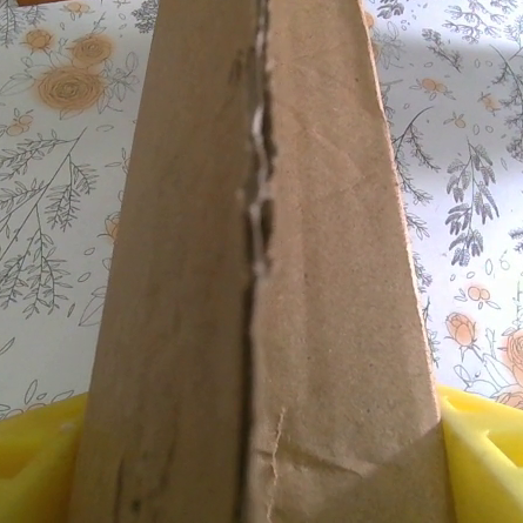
Prompt: Let me know the depth of the paper box located at x=261, y=388.
Response: 75 mm

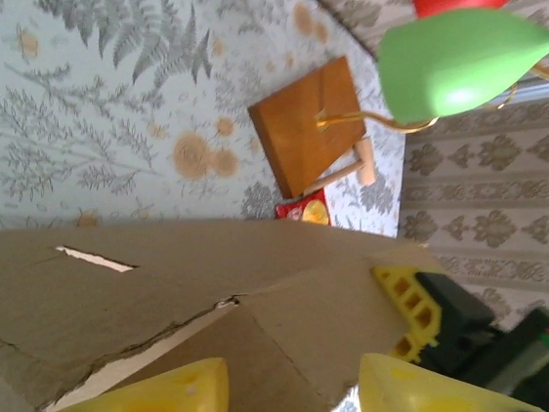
Prompt: Let me know the depth of the small red packet.
Response: 499 mm

